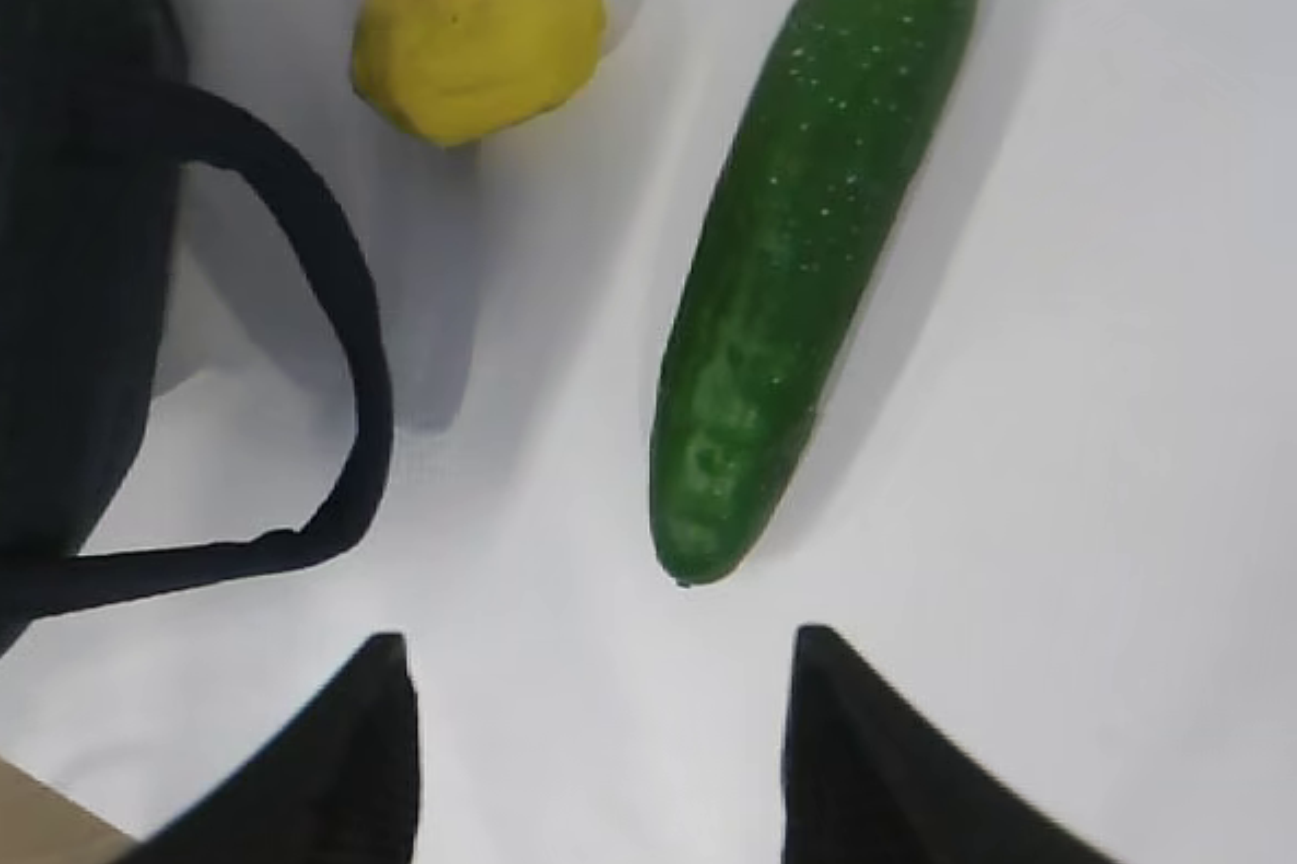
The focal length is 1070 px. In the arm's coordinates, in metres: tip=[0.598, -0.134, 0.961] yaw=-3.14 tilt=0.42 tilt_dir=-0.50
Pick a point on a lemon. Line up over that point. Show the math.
Lemon: at (458, 68)
Going straight down, the gripper lands at: (828, 431)
Gap right in the picture ≈ -0.086 m
Gap up in the picture ≈ 0.089 m
Picture right, in the arm's axes = (cos(yaw), sin(yaw)) = (cos(-3.14), sin(-3.14)) = (-1.000, -0.002)
Picture up, in the arm's axes = (-sin(yaw), cos(yaw)) = (0.002, -1.000)
Move = gap right × picture right + gap up × picture up = -0.086 × (-1.000, -0.002) + 0.089 × (0.002, -1.000) = (0.086, -0.089) m
Target = tip + move = (0.598, -0.134) + (0.086, -0.089) = (0.684, -0.223) m
Length of the move = √(0.086² + (-0.089)²) = 0.124 m
Lined up to begin with (within 0.02 m)? 0.124 ≥ 0.02, so no
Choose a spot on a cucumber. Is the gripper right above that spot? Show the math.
Cucumber: at (862, 68)
Going straight down, the gripper lands at: (828, 431)
Gap right in the picture ≈ 0.007 m
Gap up in the picture ≈ 0.086 m
Picture right, in the arm's axes = (cos(yaw), sin(yaw)) = (cos(-3.14), sin(-3.14)) = (-1.000, -0.002)
Picture up, in the arm's axes = (-sin(yaw), cos(yaw)) = (0.002, -1.000)
Move = gap right × picture right + gap up × picture up = 0.007 × (-1.000, -0.002) + 0.086 × (0.002, -1.000) = (-0.007, -0.086) m
Target = tip + move = (0.598, -0.134) + (-0.007, -0.086) = (0.591, -0.220) m
Length of the move = √((-0.007)² + (-0.086)²) = 0.086 m
Lined up (within 0.02 m)? 0.086 ≥ 0.02, so no
